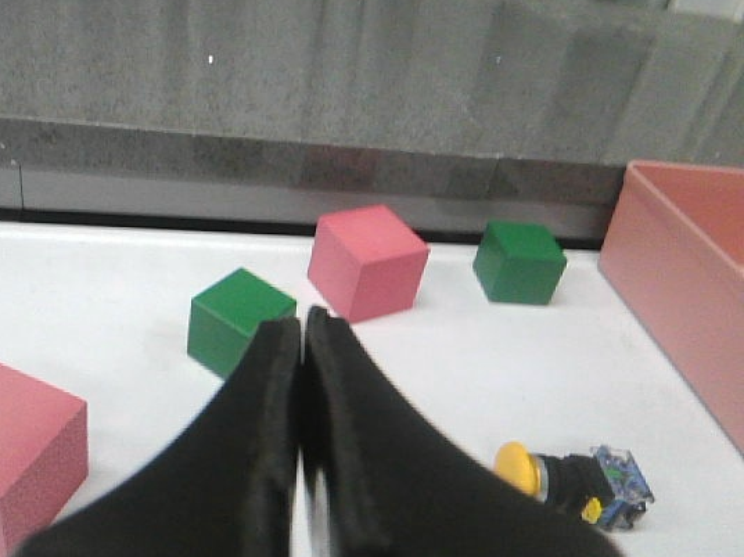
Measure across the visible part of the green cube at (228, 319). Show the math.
Actual span ≈ 6.7 cm
Opposite edges: (190, 355), (267, 284)
Span in pixels = √((267 - 190)² + (355 - 284)²) = 105 px
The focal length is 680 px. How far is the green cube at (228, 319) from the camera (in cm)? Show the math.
Depth = focal length · actual span / span in pixels = 680 · 6.7 / 105 = 43.4 cm
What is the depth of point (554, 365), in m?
0.489
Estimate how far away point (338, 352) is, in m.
0.098
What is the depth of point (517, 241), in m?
0.529
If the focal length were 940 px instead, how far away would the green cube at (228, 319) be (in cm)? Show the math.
Depth = focal length · actual span / span in pixels = 940 · 6.7 / 105 = 60.0 cm
